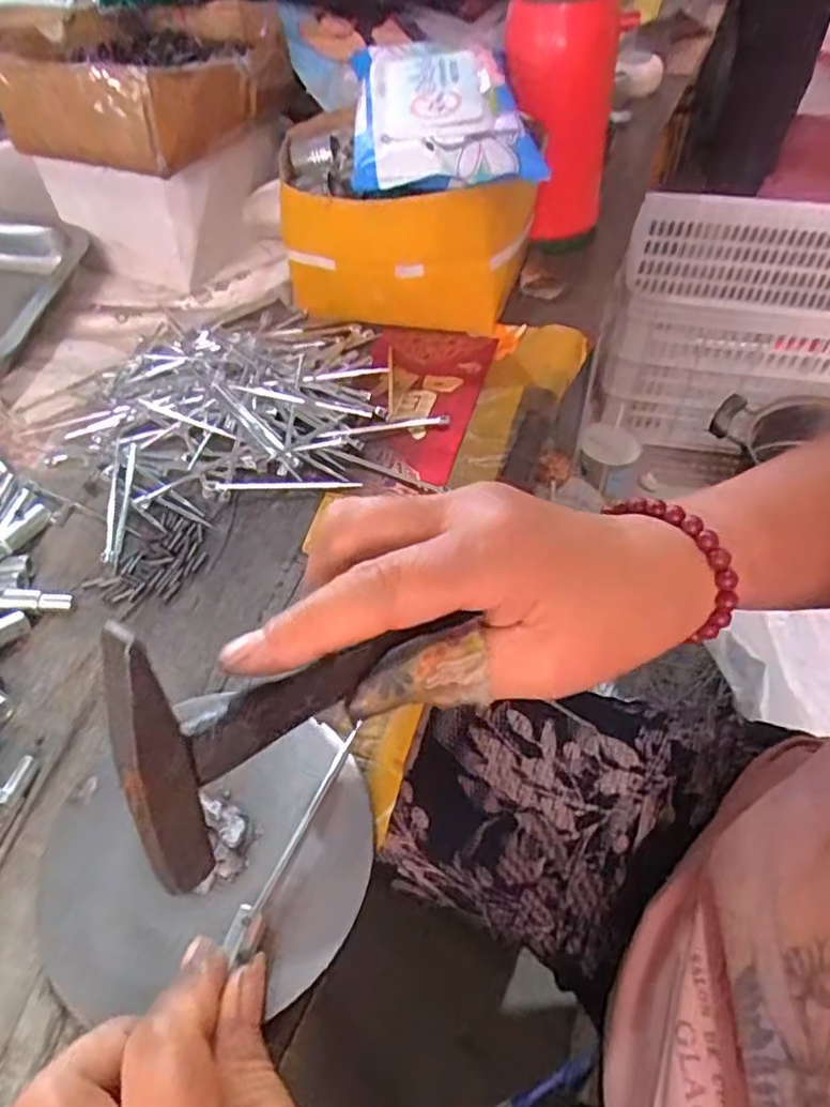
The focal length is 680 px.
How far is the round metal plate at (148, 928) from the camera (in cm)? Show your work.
Opposite edges: (38, 872), (370, 872)
Real size ≈ 13.1 cm
Size in pixels = 370 - 38 = 332 px
Distance from the camera = focal length * real size / size in pixels = 680 * 13.1 / 332 = 26.8 cm
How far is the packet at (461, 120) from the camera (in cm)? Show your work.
Opposite edges: (351, 172), (549, 172)
Real size ≈ 12.5 cm
Size in pixels = 549 - 351 = 198 px
Distance from the camera = focal length * real size / size in pixels = 680 * 12.5 / 198 = 42.9 cm
